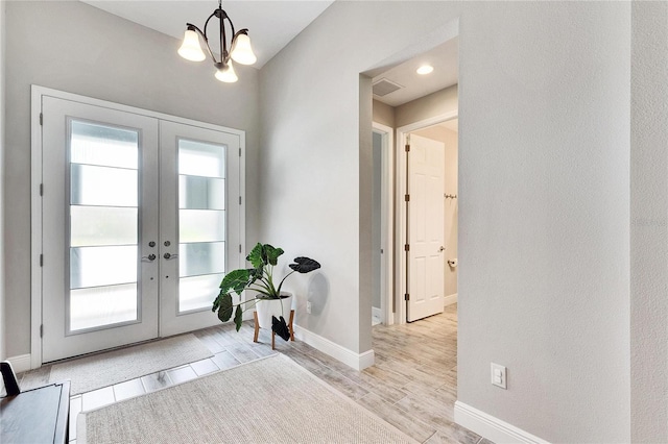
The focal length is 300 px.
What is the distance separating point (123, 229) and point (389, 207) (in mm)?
2857

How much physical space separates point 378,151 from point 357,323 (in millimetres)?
2290

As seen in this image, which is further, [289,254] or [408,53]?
[289,254]

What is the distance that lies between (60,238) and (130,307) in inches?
34.7

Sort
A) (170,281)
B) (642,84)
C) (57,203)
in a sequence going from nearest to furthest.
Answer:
(642,84), (57,203), (170,281)

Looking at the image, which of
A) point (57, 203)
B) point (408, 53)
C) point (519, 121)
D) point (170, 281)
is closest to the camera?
point (519, 121)

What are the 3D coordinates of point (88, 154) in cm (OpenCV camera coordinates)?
(-225, -62, 275)

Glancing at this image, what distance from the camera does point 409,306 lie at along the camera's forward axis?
375 cm

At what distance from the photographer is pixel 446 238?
454 centimetres

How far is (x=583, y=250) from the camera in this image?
1.40 meters

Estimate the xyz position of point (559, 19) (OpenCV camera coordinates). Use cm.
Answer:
(110, -99, 146)

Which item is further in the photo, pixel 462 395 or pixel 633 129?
pixel 462 395

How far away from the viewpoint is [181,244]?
128 inches

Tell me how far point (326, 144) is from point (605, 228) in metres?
2.11

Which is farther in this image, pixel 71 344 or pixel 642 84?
pixel 71 344

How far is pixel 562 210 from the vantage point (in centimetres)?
146

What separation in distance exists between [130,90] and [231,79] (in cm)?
151

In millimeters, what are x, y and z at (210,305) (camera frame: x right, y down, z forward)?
(-1438, 977, 3482)

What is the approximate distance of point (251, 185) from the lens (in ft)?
12.5

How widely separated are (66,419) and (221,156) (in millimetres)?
2898

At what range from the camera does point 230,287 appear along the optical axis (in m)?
2.71

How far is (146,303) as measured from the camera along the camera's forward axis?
3.04 m

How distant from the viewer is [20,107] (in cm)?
244
